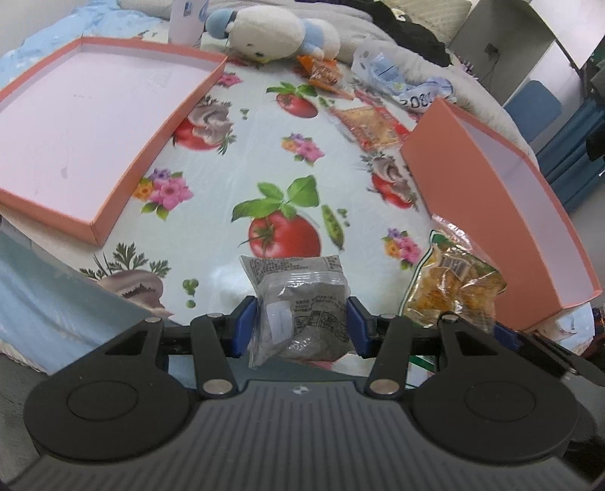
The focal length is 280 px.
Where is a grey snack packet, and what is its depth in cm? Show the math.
Position in the image: (302, 302)
Opposite edges: (293, 254), (301, 362)
Apparent span = √((301 − 293)² + (362 − 254)²) = 108 px
Physical span ≈ 5.9 cm
Distance from the camera = focal length × physical span / apparent span = 280 × 5.9 / 108 = 15.3 cm
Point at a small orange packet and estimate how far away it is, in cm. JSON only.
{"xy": [321, 74], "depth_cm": 42.3}
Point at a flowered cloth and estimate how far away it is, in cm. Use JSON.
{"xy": [235, 159], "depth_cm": 29.2}
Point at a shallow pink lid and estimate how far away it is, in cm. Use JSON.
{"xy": [87, 128], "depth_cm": 24.0}
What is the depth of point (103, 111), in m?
0.261
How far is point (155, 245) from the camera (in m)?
0.205
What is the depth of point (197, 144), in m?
0.285
